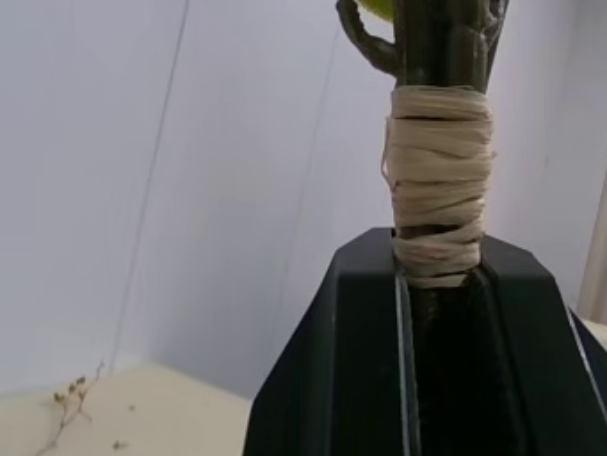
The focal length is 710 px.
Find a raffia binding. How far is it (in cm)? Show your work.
Position in the image: (438, 180)
Endpoints: (437, 88), (437, 287)
Apparent span = 287 - 88 = 199 px
Physical span ≈ 2.3 cm
Depth = focal length · physical span / apparent span = 710 · 2.3 / 199 = 8.2 cm
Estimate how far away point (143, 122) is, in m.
0.765
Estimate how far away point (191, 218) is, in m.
0.861
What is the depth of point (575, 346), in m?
0.068
